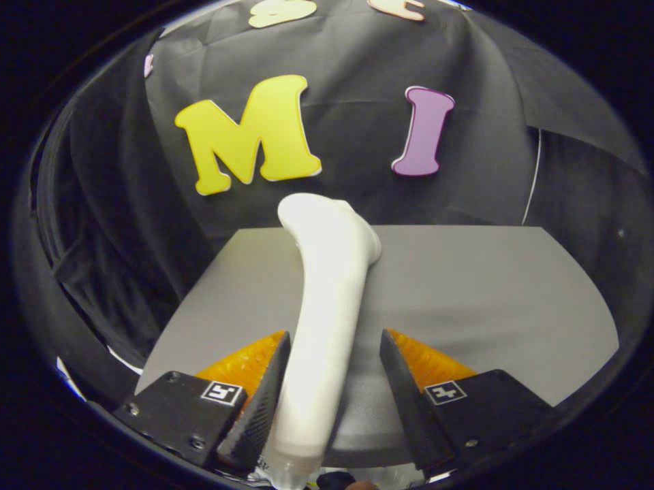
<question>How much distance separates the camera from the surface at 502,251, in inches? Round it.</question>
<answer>Close to 8 in.</answer>
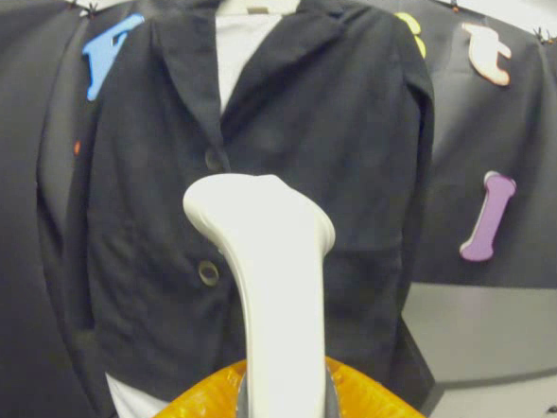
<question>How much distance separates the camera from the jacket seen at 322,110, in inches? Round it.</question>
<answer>Close to 12 in.</answer>
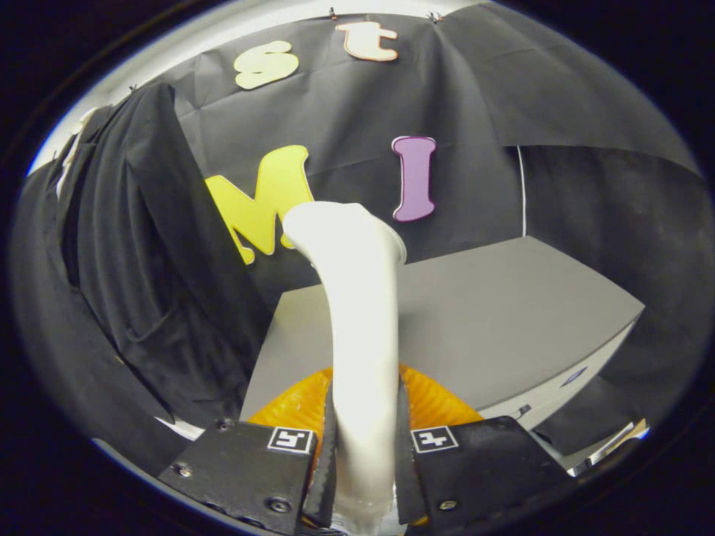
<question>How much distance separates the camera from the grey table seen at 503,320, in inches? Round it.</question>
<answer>Close to 10 in.</answer>
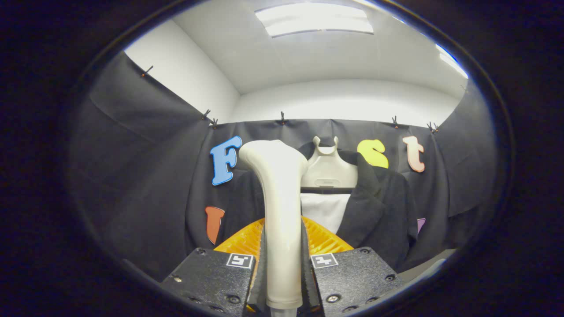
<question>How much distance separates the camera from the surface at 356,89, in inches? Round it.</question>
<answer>Close to 51 in.</answer>
